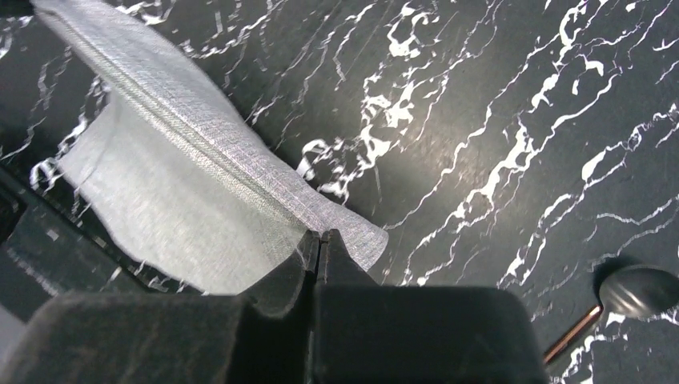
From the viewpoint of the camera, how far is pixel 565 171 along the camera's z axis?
0.28 meters

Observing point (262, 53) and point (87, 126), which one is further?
point (87, 126)

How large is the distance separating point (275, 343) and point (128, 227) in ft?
1.11

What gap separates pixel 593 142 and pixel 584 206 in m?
0.05

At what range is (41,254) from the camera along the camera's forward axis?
349 mm

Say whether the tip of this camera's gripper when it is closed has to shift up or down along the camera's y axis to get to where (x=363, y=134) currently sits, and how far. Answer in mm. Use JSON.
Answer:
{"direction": "up", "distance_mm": 70}

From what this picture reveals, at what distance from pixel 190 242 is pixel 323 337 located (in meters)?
0.32

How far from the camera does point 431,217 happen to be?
0.30m

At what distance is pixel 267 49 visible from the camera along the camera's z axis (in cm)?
29.7

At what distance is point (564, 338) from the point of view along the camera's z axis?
0.970 feet

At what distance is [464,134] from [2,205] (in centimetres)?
44.1

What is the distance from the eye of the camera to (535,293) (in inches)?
11.59

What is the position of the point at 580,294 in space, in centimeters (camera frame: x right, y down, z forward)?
(20.3, 8.3, 29.0)

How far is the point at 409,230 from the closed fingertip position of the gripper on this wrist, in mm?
166

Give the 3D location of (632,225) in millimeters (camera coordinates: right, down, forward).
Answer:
(237, 24, 279)

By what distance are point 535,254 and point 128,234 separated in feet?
1.21

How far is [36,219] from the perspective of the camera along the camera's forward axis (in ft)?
1.14

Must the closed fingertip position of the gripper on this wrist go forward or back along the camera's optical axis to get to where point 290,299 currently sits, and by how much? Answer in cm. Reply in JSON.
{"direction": "back", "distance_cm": 7.5}

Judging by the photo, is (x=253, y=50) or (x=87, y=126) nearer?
(x=253, y=50)

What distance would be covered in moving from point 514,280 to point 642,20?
224 millimetres

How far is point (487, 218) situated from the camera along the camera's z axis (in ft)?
0.96

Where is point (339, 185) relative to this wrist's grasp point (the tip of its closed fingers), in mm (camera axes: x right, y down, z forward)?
(7, -27, 153)

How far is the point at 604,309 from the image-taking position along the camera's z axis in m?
0.29

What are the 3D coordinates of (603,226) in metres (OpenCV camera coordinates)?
(0.216, 0.026, 0.282)

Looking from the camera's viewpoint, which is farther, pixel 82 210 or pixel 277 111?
pixel 82 210
